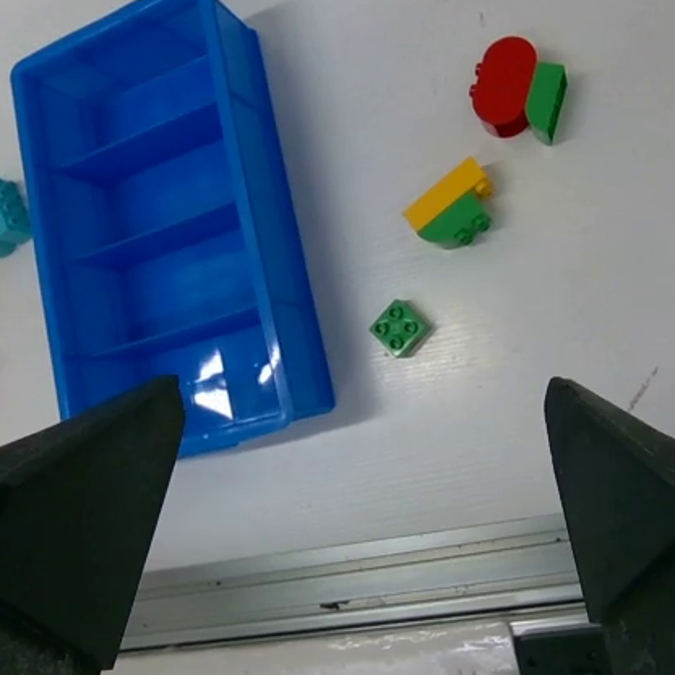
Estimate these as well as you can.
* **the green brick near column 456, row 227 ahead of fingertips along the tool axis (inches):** 10.0
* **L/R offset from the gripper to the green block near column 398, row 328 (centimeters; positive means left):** -1.4
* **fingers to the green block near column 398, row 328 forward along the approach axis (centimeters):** 21.5
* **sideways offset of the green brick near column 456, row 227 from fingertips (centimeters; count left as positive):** -5.4
